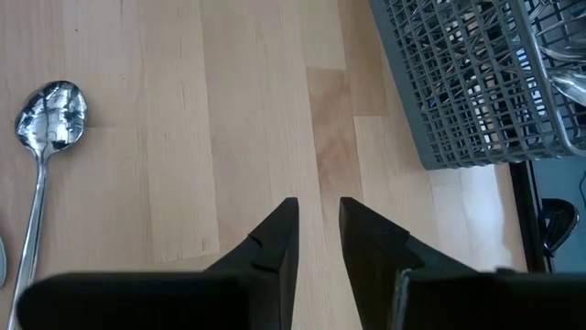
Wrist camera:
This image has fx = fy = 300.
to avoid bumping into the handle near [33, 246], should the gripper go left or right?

right

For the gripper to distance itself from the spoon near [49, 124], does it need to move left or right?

right

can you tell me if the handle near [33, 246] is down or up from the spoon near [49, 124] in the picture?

down

